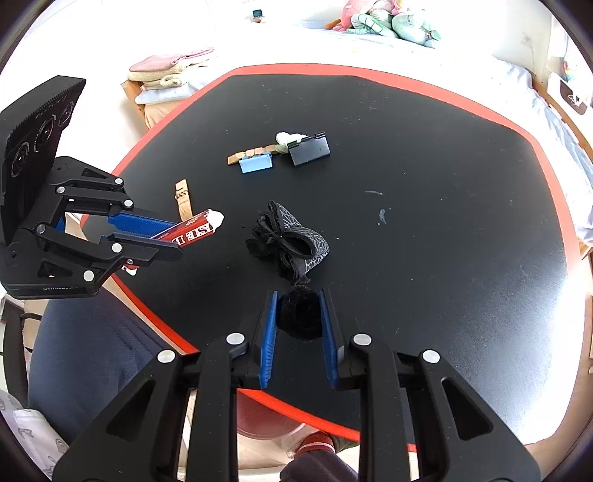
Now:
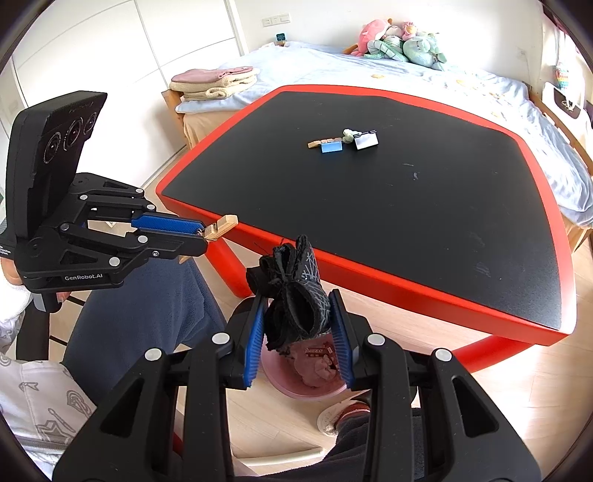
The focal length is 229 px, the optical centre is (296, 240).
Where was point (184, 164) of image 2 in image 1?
hidden
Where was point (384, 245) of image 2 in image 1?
[298, 362]
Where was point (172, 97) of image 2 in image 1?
[132, 88]
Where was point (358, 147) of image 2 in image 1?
[296, 162]
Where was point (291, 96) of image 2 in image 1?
[240, 82]
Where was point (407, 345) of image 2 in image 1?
hidden
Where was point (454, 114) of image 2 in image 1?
[452, 101]
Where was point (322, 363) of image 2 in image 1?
hidden
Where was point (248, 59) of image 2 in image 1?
[218, 38]
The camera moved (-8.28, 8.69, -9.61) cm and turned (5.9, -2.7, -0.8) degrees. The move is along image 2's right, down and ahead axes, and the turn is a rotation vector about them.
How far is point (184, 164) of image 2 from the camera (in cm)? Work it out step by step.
In image 1: hidden, so can't triangulate
Depth by eye: about 39.5 cm
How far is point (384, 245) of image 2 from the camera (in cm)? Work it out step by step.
In image 1: (298, 362)
Lens distortion: too large to triangulate
Depth by eye: about 21.9 cm
